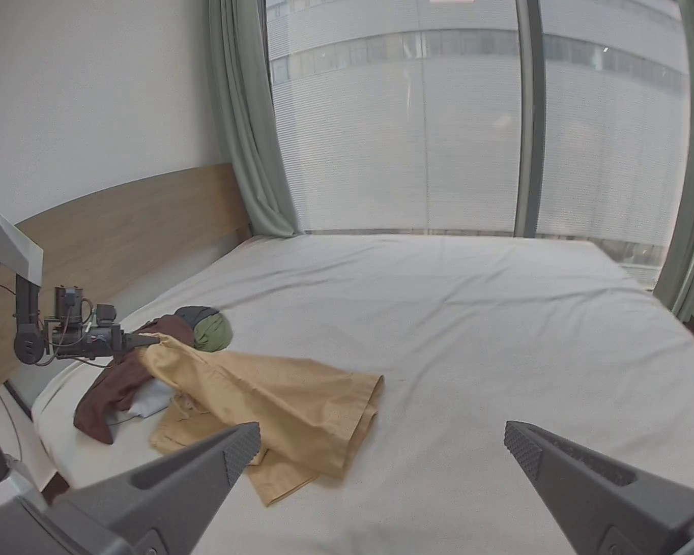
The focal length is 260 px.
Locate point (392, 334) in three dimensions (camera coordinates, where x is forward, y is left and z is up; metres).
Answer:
(0.619, -0.107, -0.138)

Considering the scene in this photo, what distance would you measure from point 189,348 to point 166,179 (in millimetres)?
1015

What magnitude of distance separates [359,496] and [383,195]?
139.3cm

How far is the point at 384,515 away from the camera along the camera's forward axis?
268 mm

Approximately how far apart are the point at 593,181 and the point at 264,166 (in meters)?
1.74

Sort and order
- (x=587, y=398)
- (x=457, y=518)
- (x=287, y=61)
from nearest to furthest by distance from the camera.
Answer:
(x=457, y=518), (x=587, y=398), (x=287, y=61)

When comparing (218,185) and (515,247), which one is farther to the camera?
(218,185)

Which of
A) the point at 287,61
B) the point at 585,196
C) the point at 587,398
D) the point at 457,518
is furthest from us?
the point at 287,61

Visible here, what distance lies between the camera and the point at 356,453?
362 millimetres

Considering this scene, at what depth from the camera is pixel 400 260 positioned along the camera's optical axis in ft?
3.41

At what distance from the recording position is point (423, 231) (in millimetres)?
1447

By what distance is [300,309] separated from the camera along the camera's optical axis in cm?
78.9

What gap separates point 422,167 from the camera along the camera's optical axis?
51.91 inches

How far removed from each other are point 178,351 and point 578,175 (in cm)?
166.6

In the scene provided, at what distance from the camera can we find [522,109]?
100.0 cm

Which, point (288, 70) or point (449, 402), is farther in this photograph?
point (288, 70)

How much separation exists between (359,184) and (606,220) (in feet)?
4.52

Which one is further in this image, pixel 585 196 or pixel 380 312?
pixel 585 196

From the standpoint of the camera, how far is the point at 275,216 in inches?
59.16

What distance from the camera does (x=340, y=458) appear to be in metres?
0.33

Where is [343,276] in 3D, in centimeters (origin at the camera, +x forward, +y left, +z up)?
(96.8, 1.5, 0.4)

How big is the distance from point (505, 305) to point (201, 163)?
1600 mm

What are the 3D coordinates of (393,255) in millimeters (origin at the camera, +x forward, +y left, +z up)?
(1094, -193, 93)
